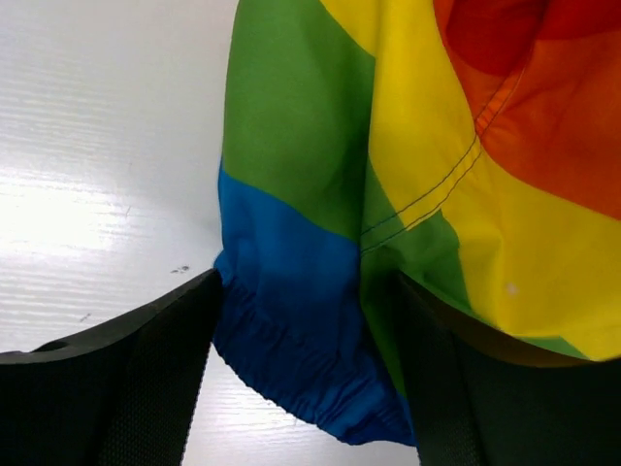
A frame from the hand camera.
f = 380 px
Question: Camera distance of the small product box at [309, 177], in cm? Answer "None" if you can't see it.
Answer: None

Question: So how far away from us is the shorts at [408, 146] in this picture, in cm? Answer "None" if you can't see it.
Answer: 15.4 cm

